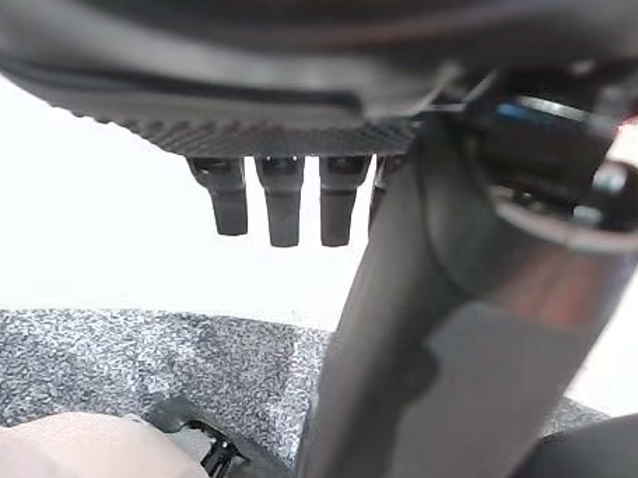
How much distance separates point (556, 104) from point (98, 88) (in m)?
0.054

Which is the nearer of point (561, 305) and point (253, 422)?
point (561, 305)

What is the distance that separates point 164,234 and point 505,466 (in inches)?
19.16

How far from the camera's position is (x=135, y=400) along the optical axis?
0.438m

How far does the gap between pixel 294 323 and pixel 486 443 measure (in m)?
0.442

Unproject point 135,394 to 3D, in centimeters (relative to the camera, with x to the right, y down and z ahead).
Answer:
(-19.5, 16.6, 44.0)

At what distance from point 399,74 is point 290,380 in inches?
18.13

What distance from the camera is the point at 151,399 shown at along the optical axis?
1.448ft

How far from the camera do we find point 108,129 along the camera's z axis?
52.9 centimetres

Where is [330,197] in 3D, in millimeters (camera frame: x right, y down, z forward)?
(5, -16, 168)

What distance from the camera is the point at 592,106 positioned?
0.049 m

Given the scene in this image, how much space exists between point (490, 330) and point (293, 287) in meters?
0.464

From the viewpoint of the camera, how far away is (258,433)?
448mm

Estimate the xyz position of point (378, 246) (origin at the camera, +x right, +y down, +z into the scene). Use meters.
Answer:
(0.009, 0.001, 0.062)

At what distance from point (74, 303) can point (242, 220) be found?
373mm

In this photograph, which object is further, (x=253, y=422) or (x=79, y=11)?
(x=253, y=422)

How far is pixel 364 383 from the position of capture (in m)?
0.064

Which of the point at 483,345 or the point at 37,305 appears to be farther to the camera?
the point at 37,305

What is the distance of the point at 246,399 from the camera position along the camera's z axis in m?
0.457

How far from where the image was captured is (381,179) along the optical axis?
14.1cm

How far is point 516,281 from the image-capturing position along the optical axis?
4.9 centimetres

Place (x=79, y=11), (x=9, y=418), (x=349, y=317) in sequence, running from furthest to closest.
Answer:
(x=9, y=418) > (x=349, y=317) > (x=79, y=11)

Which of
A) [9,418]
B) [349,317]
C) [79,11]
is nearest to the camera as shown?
[79,11]
